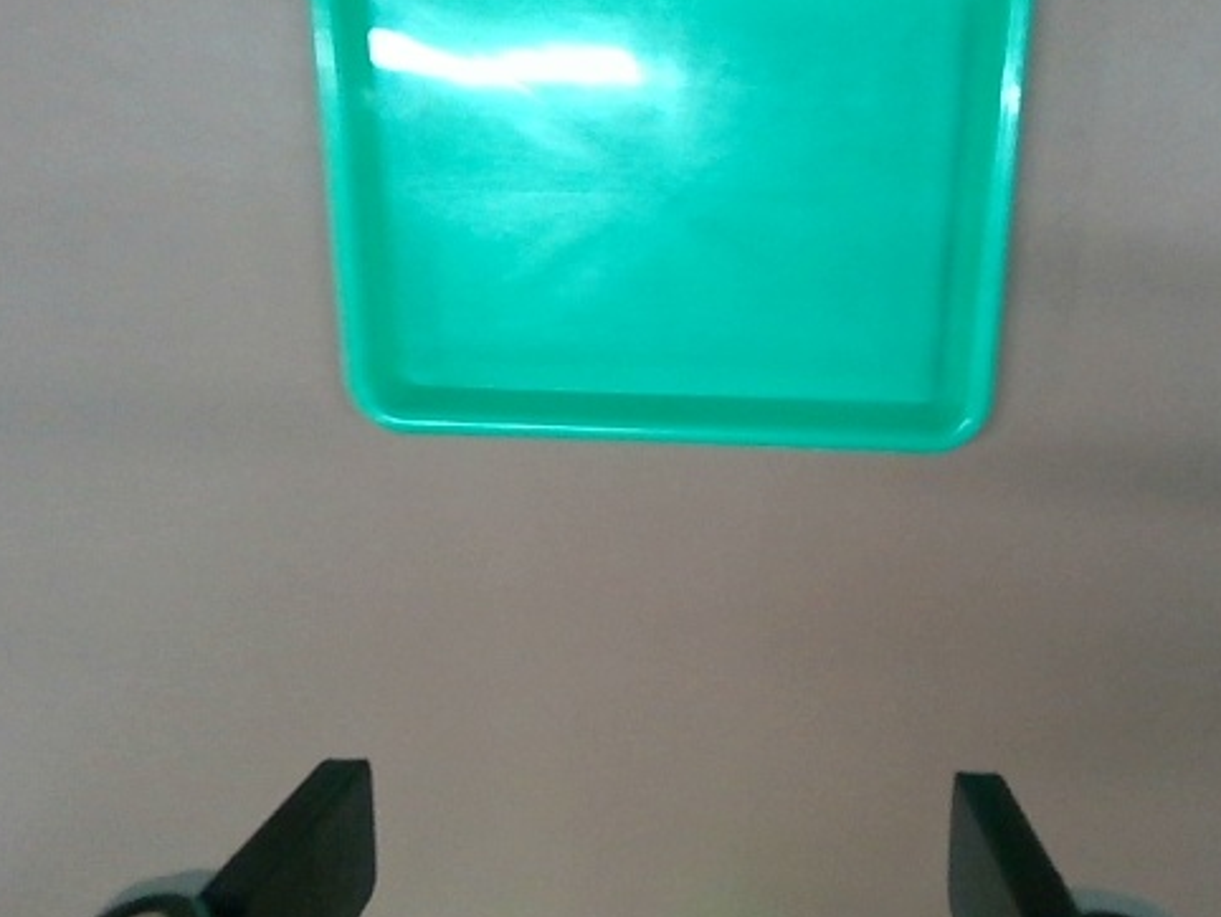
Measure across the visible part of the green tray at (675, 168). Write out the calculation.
True span ~ 33.8 cm
Opposite edges: (329, 179), (1010, 182)
Span in the image = sqrt((1010 - 329)**2 + (182 - 179)**2) = 681 px
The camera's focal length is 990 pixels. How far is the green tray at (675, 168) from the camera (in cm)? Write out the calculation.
Distance = focal length * true span / span in the image = 990 * 33.8 / 681 = 49.1 cm
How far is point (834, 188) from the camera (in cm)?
49.8
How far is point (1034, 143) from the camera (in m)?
0.487
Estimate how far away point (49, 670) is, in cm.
61.3
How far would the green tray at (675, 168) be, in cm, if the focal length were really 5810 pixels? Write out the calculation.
Distance = focal length * true span / span in the image = 5810 * 33.8 / 681 = 288.4 cm
